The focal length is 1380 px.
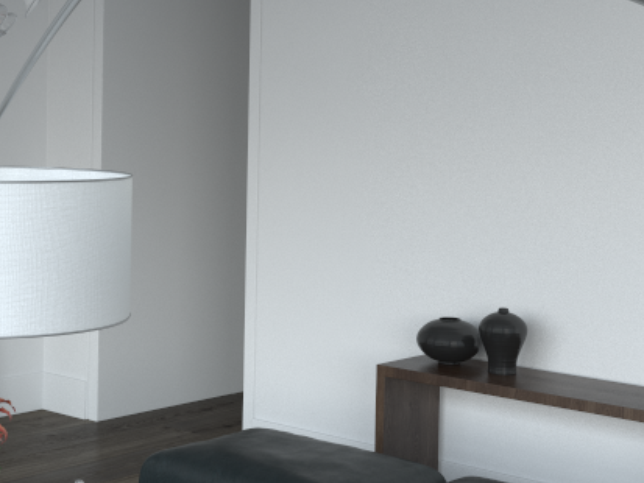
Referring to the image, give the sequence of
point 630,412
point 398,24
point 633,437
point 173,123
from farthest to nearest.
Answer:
point 173,123, point 398,24, point 633,437, point 630,412

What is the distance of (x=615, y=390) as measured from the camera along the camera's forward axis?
195 inches

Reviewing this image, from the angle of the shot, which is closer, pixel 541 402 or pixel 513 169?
pixel 541 402

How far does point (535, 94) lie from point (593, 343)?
935 mm

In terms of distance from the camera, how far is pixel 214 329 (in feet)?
24.5

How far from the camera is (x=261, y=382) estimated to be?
6.16m

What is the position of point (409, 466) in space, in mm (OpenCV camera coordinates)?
(265, 699, 4433)

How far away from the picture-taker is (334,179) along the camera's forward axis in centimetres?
585

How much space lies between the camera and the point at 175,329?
7238 mm

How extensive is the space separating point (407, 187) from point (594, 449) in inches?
48.2

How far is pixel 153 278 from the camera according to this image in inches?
279

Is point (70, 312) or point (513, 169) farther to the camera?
point (513, 169)

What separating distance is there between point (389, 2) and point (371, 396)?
1615mm

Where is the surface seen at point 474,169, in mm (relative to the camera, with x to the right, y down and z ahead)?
(583, -283, 5439)

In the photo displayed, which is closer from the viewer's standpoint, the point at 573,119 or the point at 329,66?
the point at 573,119

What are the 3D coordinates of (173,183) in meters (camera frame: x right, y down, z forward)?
(-0.77, -0.30, 7.14)

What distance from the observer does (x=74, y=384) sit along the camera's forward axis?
6896 millimetres

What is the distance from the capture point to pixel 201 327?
7.40m

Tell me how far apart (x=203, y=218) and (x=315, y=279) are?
155 centimetres

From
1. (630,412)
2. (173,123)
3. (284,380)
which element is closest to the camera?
(630,412)

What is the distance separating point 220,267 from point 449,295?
220cm

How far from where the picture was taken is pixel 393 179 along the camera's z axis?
5667 mm

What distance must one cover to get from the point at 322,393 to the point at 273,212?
801 mm
